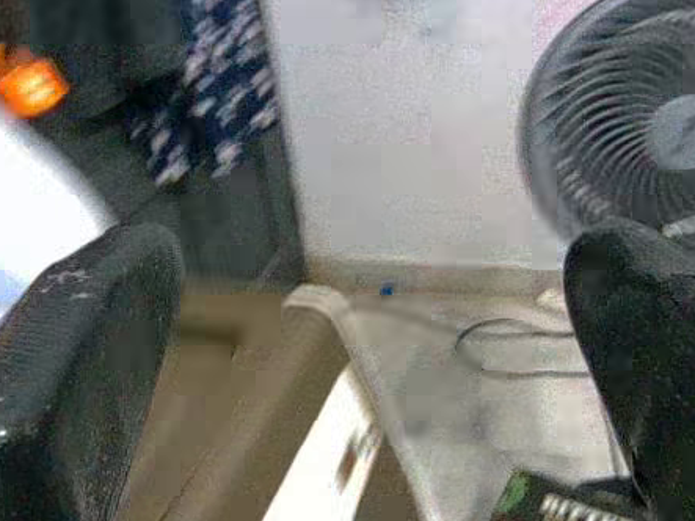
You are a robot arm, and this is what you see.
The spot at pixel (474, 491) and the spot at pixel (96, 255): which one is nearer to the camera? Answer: the spot at pixel (96, 255)
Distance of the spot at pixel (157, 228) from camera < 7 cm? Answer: nope
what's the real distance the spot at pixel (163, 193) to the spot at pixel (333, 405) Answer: ~77.0 cm
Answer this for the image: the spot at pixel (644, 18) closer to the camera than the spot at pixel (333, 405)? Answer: nope
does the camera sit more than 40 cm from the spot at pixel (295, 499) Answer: nope
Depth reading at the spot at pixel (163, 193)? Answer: ~101.9 cm
